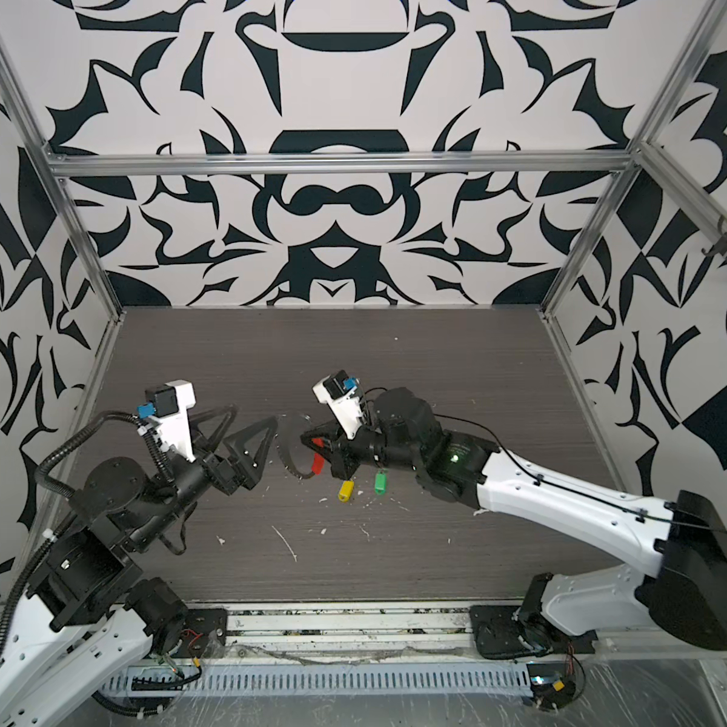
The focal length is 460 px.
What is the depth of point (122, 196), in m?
1.018
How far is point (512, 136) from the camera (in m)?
0.933
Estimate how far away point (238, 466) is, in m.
0.518
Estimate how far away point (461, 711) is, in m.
0.686
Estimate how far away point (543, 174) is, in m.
0.995
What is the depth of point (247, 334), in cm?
125.5
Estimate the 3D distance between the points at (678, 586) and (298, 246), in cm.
93.5
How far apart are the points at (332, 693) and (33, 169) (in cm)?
110.6
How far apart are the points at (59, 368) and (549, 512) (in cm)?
97.6
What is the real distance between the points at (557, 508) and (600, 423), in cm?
70.6
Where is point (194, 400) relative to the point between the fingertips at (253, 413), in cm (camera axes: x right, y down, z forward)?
-5.8, -2.5, -7.9
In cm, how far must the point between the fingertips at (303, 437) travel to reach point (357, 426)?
11.1
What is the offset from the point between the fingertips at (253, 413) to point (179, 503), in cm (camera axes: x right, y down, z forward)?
-7.3, 9.2, -8.8
